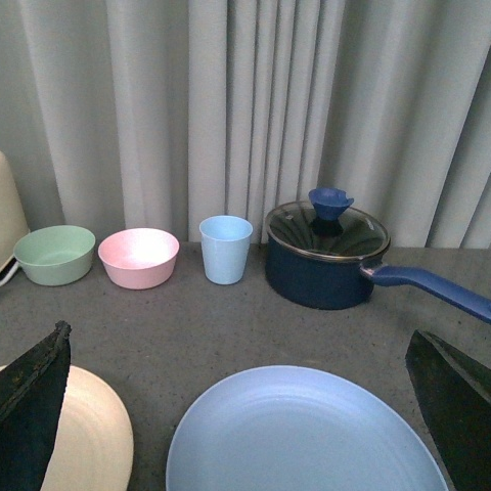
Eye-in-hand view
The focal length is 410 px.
[request] How far forward, along the gripper's axis, is the cream plate seen at 94,435 from the tips of the jaws?
[reply] 15.6 cm
[request] I need to line up with the cream plate seen at 94,435. How far sideways?
[reply] 10.5 cm left
